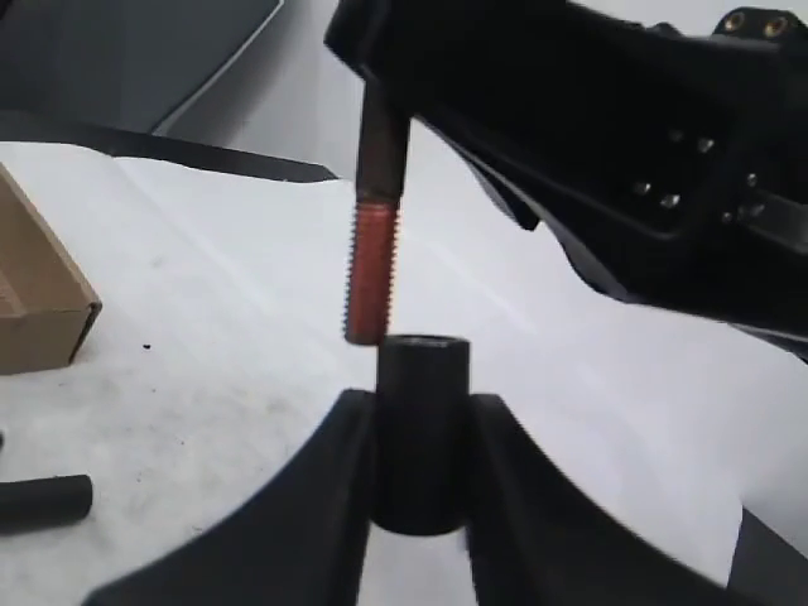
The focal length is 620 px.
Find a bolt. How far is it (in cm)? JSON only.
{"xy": [373, 272], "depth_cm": 10.8}
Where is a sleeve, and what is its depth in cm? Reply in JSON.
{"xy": [424, 366], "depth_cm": 10.8}
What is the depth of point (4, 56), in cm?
99.1
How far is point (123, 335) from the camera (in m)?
0.364
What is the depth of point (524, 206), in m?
0.158
